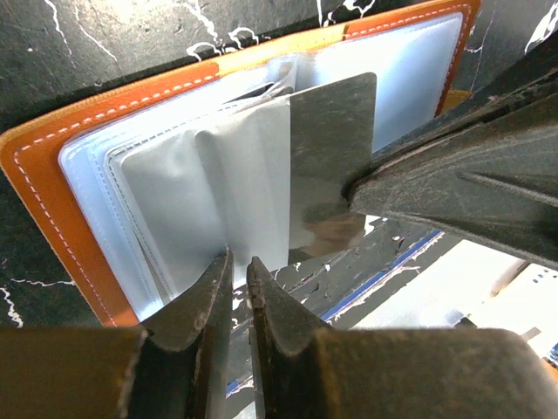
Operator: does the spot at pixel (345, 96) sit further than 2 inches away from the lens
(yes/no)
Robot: Yes.
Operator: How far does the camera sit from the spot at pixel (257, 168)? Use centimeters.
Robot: 12.5 centimeters.
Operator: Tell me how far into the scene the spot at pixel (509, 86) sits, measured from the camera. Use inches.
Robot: 4.8 inches.
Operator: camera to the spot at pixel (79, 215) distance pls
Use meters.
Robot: 0.099 meters.
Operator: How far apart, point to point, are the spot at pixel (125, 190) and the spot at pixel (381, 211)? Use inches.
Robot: 3.4 inches.
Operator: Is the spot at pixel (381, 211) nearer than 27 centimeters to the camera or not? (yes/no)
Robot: Yes.
